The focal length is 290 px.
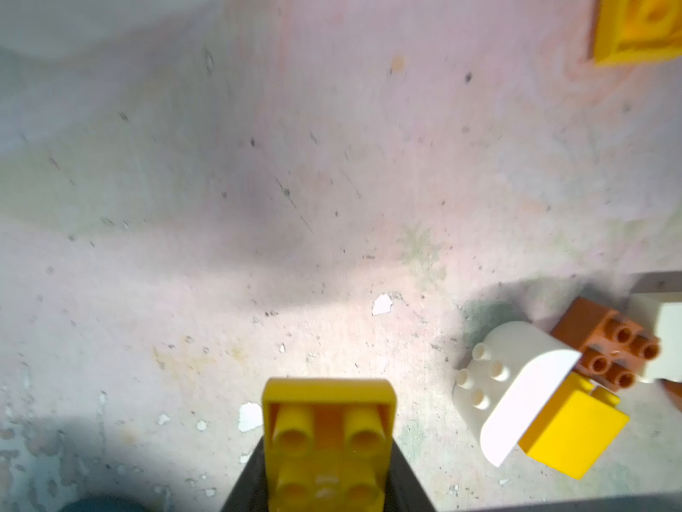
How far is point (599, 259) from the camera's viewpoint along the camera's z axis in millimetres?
157

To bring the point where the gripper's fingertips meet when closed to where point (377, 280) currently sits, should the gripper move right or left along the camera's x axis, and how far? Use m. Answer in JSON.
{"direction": "right", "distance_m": 0.025}

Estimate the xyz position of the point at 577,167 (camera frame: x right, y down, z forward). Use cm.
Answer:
(11.2, -3.8, 14.8)

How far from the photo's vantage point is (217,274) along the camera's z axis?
149mm

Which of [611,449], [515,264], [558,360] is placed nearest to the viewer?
[558,360]

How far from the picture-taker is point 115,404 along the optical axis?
0.158 meters

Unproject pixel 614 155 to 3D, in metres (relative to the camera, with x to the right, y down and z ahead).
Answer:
(0.128, -0.043, 0.148)

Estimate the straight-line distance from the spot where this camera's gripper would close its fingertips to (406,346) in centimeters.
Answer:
8.3

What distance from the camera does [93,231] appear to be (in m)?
0.142

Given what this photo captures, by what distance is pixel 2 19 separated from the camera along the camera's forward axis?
0.124m

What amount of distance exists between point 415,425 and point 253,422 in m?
0.098

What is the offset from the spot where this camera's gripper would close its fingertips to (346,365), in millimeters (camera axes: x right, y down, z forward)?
(9, 0, 71)

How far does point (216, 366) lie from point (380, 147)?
0.461 feet

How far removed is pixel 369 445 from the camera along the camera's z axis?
66mm

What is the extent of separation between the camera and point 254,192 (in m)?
0.143

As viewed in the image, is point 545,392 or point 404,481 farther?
point 545,392

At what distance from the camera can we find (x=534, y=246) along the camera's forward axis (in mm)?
154

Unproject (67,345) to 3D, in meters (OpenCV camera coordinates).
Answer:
(-0.156, 0.048, 0.151)

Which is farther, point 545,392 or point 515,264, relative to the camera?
point 515,264

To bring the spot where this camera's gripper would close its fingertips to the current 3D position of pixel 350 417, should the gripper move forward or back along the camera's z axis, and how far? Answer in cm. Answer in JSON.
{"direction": "back", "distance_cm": 2.5}

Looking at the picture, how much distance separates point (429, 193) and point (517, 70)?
60 mm

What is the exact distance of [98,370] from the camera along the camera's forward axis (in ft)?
0.507

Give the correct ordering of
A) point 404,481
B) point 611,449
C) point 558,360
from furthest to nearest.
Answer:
point 611,449, point 558,360, point 404,481

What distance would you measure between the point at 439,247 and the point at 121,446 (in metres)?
0.220

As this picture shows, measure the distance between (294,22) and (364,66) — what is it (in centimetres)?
3.5

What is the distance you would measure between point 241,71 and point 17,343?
0.614 ft
